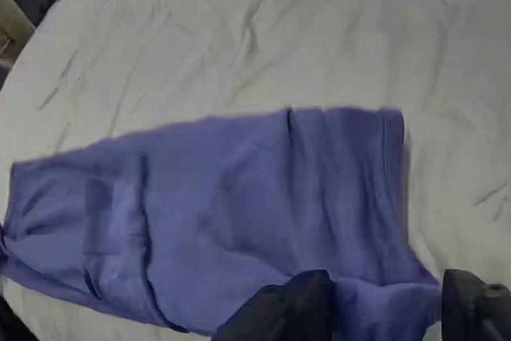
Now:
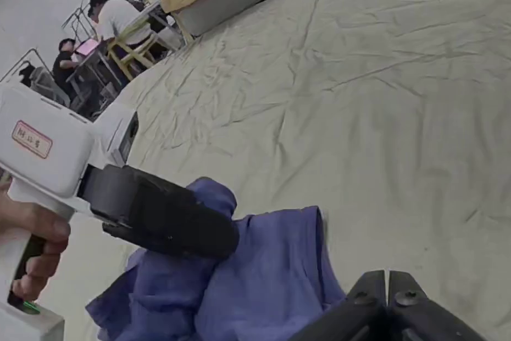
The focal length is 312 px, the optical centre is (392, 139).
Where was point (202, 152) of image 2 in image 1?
[160, 25]
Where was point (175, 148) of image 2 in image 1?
[133, 17]
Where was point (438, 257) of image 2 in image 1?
[434, 241]
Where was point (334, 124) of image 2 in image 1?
[327, 14]
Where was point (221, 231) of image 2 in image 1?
moved
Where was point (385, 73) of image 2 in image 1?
out of view
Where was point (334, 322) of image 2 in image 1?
on the gripper
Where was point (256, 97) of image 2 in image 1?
out of view
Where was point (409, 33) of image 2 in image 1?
out of view
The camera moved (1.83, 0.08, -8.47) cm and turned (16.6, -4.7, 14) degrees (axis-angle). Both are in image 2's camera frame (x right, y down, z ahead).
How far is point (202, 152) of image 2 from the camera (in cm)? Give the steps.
Match in image 1: (160, 25)
Lens distortion: too large to triangulate
Estimated depth ≈ 42.8 cm
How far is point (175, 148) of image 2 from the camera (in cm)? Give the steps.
Match in image 1: (133, 17)
Lens distortion: too large to triangulate
Estimated depth ≈ 47.0 cm
